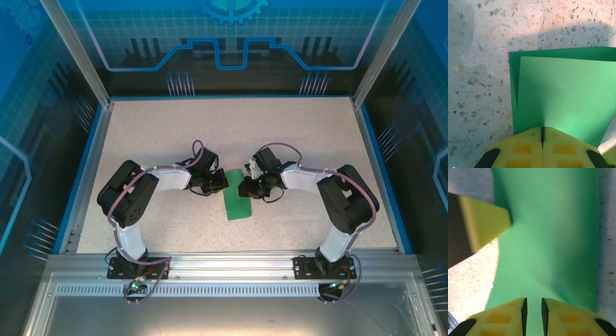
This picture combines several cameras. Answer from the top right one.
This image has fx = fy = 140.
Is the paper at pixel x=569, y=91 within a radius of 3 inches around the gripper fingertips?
yes
